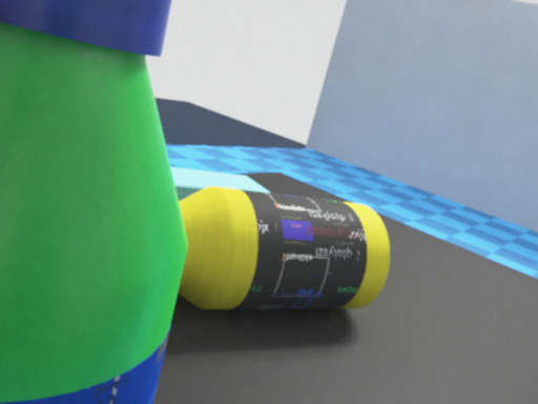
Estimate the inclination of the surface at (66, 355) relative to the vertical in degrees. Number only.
0
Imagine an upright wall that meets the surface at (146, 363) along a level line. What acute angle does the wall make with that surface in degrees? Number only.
1
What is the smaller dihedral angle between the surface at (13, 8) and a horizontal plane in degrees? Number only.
90
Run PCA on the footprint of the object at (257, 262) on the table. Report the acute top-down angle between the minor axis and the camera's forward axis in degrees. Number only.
26
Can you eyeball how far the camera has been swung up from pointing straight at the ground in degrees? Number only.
75
